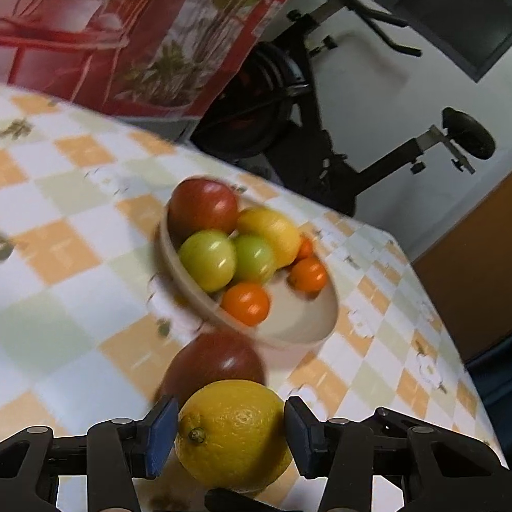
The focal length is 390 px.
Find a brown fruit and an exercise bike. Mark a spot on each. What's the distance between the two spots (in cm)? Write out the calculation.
Brown fruit: pixel (220, 354), depth: about 21.6 cm
Exercise bike: pixel (249, 121), depth: about 131.0 cm
Offset across the image: about 74.2 cm
Depth offset = 131.0 - 21.6 = 109.4 cm
Straight-line distance = sqrt(offset across the image^2 + depth offset^2) = sqrt(74.2^2 + 109.4^2) = 132.2 cm
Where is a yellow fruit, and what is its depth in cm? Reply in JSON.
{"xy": [232, 445], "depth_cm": 14.1}
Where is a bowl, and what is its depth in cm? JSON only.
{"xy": [298, 319], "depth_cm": 37.7}
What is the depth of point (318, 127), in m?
1.201
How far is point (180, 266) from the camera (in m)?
0.299
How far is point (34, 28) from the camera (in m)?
0.552
